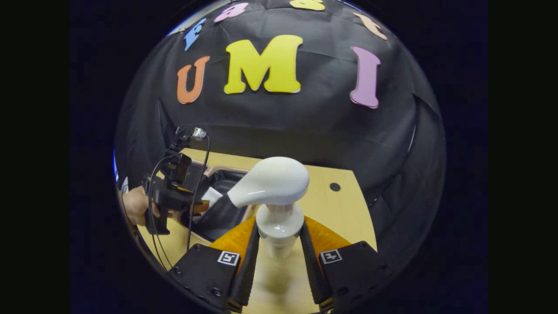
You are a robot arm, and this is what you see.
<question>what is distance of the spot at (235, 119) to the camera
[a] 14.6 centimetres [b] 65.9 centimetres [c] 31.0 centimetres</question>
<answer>b</answer>
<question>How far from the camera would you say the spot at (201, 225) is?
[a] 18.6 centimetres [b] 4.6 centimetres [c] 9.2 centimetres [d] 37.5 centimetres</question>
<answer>d</answer>
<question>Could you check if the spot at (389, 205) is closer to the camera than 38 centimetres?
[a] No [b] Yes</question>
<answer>a</answer>
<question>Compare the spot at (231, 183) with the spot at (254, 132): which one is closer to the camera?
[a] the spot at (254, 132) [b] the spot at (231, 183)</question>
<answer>b</answer>
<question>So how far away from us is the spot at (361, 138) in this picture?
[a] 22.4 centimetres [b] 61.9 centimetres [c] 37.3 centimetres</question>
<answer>b</answer>
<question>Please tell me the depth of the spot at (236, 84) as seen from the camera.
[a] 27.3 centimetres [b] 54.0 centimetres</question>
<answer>b</answer>
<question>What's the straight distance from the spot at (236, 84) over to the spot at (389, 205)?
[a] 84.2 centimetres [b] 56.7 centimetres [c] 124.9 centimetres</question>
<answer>c</answer>
